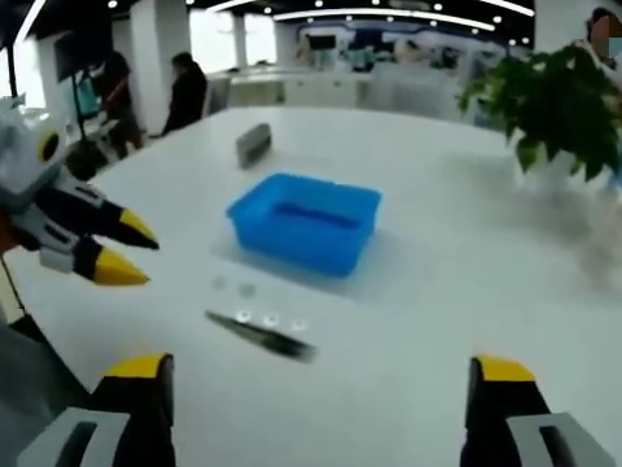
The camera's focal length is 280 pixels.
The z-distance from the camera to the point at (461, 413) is 6.7 inches.
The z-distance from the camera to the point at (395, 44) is 162.0 inches.
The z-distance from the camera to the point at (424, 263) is 12.6 inches.
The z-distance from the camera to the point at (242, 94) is 121.9 inches.
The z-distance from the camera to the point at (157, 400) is 2.7 inches.
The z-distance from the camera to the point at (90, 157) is 61.6 inches.
